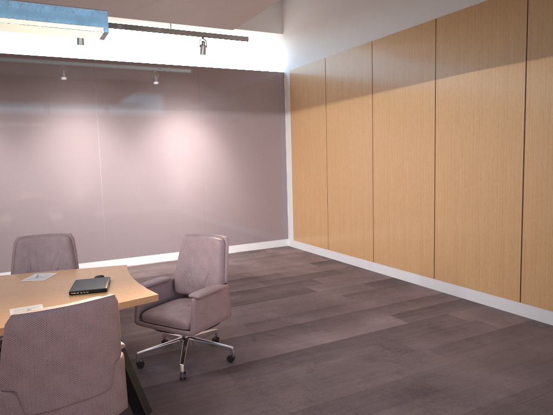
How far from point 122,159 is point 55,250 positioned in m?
3.16

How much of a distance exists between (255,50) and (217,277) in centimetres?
565

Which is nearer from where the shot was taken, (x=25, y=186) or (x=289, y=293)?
(x=289, y=293)

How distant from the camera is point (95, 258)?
7.06 metres

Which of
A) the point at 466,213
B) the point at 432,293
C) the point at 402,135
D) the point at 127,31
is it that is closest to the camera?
the point at 466,213

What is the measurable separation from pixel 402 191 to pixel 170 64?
4250mm

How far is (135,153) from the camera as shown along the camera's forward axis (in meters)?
7.21

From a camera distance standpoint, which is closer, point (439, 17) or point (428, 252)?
point (439, 17)

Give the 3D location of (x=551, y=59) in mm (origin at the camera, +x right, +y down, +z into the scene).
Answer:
(2382, -1281, 4154)

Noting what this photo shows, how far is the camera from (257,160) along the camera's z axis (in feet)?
26.8

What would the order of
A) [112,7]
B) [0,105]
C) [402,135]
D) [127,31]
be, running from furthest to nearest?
1. [127,31]
2. [0,105]
3. [402,135]
4. [112,7]

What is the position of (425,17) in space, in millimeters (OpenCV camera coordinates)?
(1677, -2138, 5380)

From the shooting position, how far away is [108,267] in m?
3.78

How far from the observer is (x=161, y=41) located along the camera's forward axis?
759 centimetres

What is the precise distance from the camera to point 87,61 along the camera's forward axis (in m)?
6.80

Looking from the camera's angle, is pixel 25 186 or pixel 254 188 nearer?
pixel 25 186

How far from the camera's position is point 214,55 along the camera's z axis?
26.3 feet

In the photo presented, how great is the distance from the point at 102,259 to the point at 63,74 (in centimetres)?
268

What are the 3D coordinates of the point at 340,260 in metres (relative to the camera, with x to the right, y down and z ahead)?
(0.96, 0.79, 7.19)

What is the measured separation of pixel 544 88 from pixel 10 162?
6.37 meters

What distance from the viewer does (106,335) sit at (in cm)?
227

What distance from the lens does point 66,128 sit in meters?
6.74

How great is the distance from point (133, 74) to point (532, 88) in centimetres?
532
